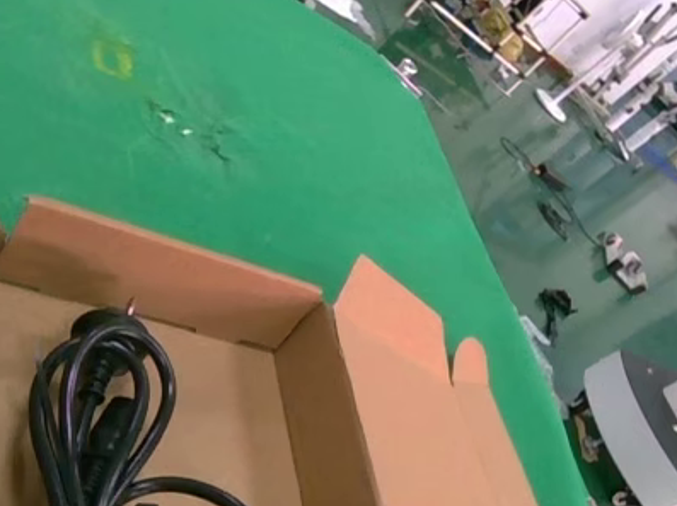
Q: Tell me the distance from the camera to the surface at (445, 300). Answer in meters.
A: around 0.61m
Q: Need depth of the box seen at (154, 280) from the camera. Answer in meters.
A: around 0.35m
Q: whats closer to the camera the surface at (578, 300) or the surface at (592, 452)
A: the surface at (592, 452)
Q: What's the range from the camera to the surface at (109, 147), in meters?
A: around 0.43m
